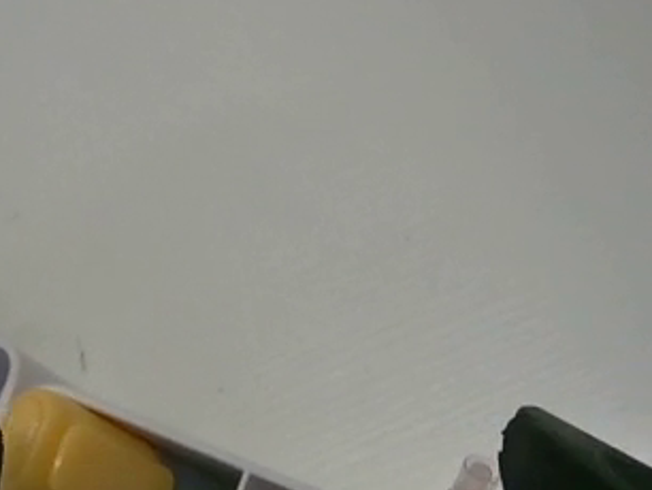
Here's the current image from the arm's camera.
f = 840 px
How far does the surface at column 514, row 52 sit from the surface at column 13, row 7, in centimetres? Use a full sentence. Taking depth into account, the surface at column 13, row 7 and the surface at column 514, row 52 are 22.8 cm apart.
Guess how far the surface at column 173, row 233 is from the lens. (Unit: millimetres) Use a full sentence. The z-distance from the camera to the surface at column 173, row 233 is 331 mm.
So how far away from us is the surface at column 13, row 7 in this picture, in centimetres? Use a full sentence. Looking through the camera, the surface at column 13, row 7 is about 38.9 cm away.
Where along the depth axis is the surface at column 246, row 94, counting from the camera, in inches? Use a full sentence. In this image, the depth of the surface at column 246, row 94 is roughly 13.9 in.
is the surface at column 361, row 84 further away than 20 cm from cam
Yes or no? Yes.
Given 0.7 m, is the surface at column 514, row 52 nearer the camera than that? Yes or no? Yes.
